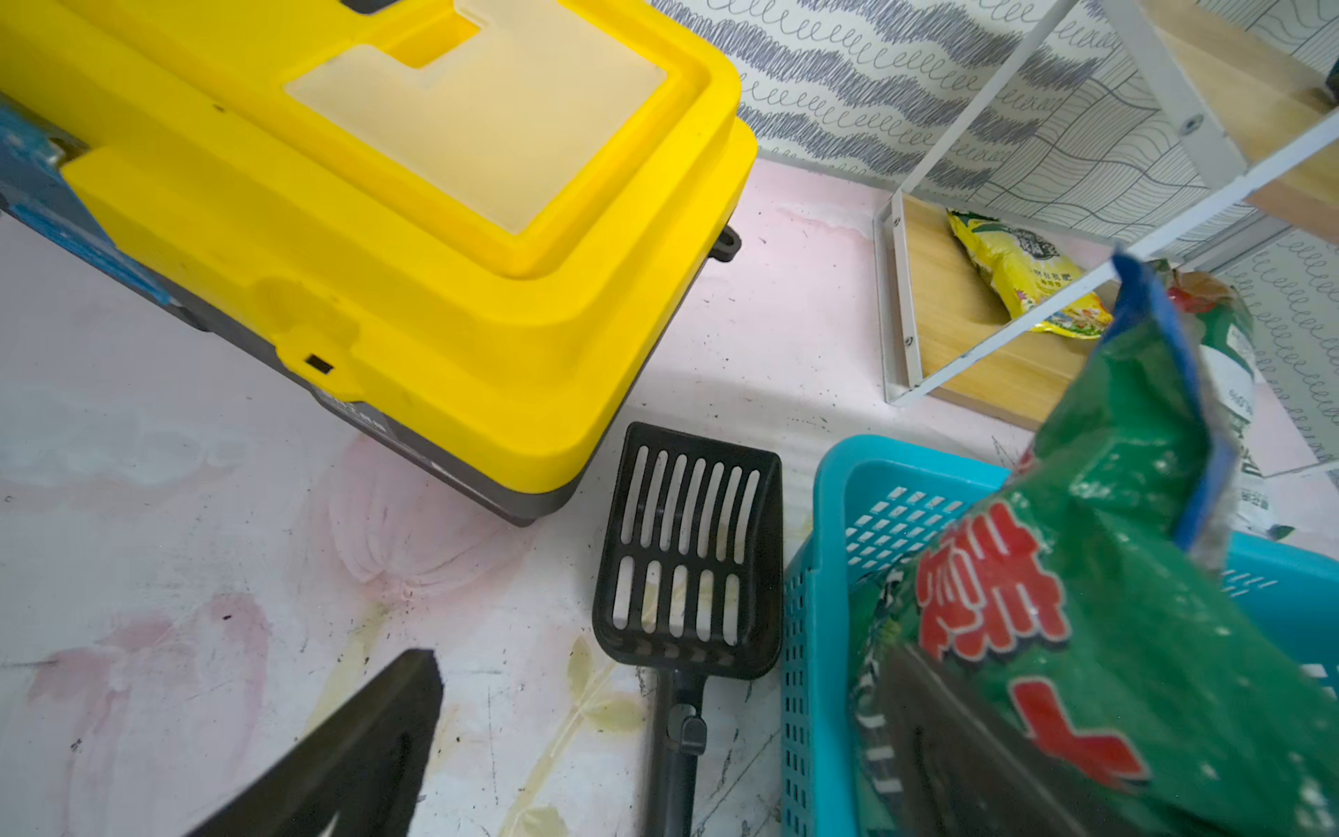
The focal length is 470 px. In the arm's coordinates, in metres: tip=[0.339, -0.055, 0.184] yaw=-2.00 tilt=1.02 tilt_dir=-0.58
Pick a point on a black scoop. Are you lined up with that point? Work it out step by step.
Black scoop: at (687, 552)
Spot straight below the gripper: (583, 692)
Error right in the picture ≈ 0.053 m
Error up in the picture ≈ 0.066 m
Picture right, in the arm's axes = (cos(yaw), sin(yaw)) = (cos(-2.00), sin(-2.00)) = (-0.416, -0.909)
Picture up, in the arm's axes = (-sin(yaw), cos(yaw)) = (0.909, -0.416)
Move = error right * picture right + error up * picture up = 0.053 * (-0.416, -0.909) + 0.066 * (0.909, -0.416) = (0.038, -0.076) m
Goal = tip + move = (0.339, -0.055) + (0.038, -0.076) = (0.377, -0.131) m
Distance to move = sqrt(0.038^2 + (-0.076)^2) = 0.085 m
Lined up (within 0.02 m)? 0.085 >= 0.02, so no
